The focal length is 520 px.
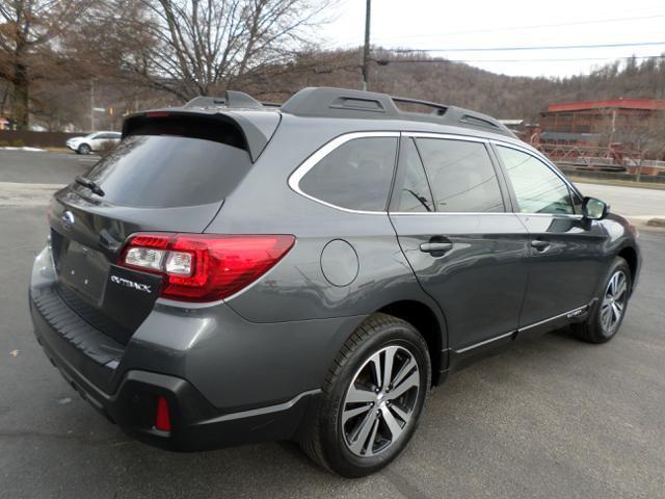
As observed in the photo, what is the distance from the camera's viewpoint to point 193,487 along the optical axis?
2395mm

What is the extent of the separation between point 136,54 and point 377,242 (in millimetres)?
20381

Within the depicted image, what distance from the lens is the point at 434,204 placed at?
9.09 ft

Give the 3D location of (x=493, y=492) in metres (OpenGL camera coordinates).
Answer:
(0.76, -1.14, -2.47)

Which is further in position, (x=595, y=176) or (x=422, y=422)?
(x=595, y=176)

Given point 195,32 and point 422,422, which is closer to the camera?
point 422,422

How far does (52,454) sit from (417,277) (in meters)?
1.99

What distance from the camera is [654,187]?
37.2 m

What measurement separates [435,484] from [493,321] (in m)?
1.02

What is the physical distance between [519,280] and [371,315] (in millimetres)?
1229

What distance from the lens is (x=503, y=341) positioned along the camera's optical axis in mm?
3260

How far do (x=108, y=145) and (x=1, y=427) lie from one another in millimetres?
27139

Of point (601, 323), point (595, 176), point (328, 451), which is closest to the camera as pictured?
point (328, 451)

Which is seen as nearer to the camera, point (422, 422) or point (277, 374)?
point (277, 374)

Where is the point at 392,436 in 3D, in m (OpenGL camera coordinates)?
(0.30, -0.93, -2.62)

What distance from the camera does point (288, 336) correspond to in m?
2.07

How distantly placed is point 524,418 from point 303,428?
1575 millimetres

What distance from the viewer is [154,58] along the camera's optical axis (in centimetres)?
2023

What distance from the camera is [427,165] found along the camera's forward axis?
2822 millimetres

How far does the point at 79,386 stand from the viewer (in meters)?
2.25

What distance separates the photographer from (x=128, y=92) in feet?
70.5

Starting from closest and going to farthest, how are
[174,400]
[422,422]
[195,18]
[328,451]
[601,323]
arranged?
[174,400] < [328,451] < [422,422] < [601,323] < [195,18]

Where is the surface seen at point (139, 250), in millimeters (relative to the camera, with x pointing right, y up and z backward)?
(-752, -2, -2045)
